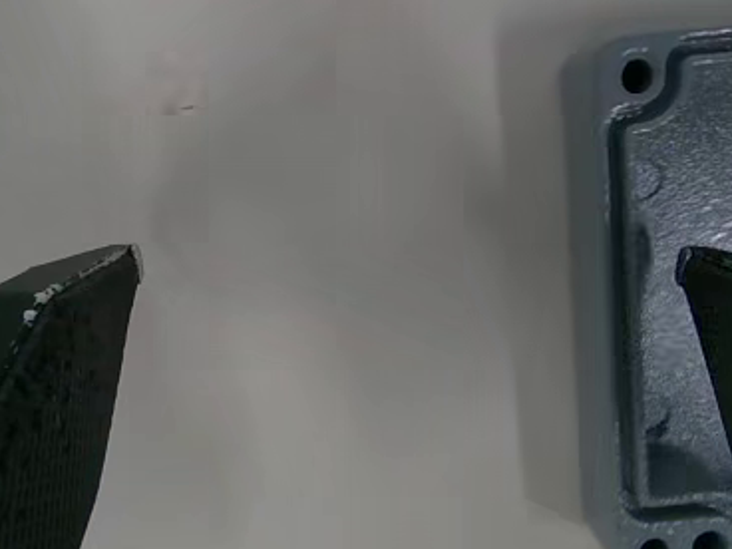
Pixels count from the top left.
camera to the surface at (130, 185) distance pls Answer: 11.7 centimetres
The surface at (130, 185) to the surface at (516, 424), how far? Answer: 7.1 centimetres
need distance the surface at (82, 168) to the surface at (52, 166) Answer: 0.5 centimetres
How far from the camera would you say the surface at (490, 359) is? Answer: 12.5 centimetres
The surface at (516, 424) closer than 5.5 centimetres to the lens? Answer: no
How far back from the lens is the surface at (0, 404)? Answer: 6.2 centimetres
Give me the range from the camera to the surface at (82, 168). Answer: 11.7 centimetres
